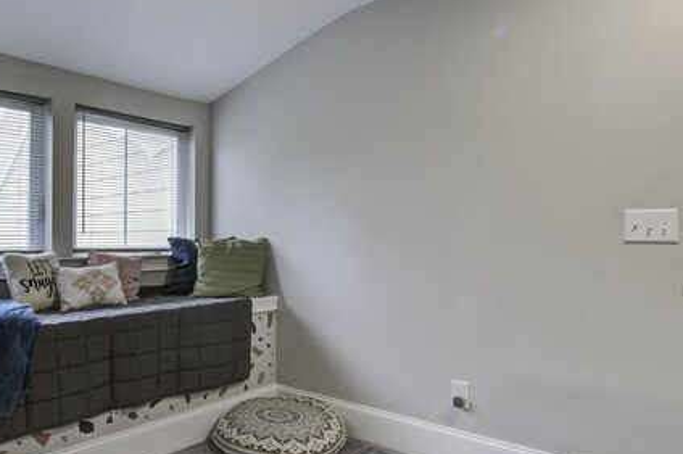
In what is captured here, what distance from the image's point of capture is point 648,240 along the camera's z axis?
1969 millimetres

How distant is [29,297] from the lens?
2.21m

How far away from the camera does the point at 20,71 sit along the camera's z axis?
2.45 m

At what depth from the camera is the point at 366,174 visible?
8.74ft

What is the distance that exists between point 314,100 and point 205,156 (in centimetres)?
97

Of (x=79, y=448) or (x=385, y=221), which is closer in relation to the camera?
(x=79, y=448)

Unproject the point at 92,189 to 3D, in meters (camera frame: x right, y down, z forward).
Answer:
(-1.50, -0.23, 2.82)

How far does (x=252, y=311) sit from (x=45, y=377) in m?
1.19

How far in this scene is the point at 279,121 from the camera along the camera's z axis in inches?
119

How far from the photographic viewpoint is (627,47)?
6.65 feet

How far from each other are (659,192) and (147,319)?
85.8 inches

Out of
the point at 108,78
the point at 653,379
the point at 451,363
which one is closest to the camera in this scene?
the point at 653,379

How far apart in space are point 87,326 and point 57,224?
84 centimetres

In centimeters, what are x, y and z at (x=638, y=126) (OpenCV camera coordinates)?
(108, -37, 200)

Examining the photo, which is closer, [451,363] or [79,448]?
[79,448]

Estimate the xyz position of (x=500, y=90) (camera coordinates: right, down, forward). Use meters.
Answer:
(0.67, -0.58, 2.28)

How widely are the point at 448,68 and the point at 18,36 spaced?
206 cm

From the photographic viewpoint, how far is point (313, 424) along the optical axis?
2.47 m

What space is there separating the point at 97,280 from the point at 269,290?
104cm

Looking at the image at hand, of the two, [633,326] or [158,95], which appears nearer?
[633,326]

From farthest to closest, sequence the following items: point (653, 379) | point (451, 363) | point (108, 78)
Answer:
point (108, 78) → point (451, 363) → point (653, 379)

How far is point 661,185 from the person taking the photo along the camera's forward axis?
1.96 metres

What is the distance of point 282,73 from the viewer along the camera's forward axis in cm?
304
